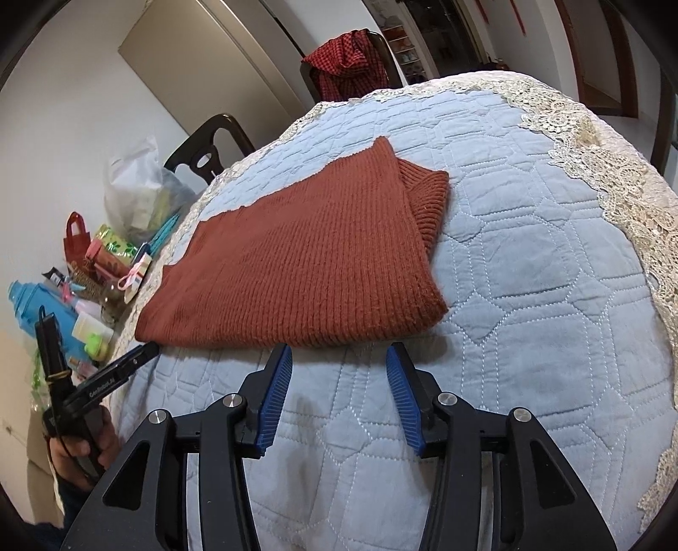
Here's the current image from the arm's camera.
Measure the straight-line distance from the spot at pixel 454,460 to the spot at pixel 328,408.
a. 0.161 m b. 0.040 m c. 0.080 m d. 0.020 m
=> c
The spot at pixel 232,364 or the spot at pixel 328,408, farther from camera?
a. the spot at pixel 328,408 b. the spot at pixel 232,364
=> b
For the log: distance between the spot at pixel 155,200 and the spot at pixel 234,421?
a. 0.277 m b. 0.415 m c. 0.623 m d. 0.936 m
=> d
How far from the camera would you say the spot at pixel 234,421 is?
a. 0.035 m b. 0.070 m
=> b
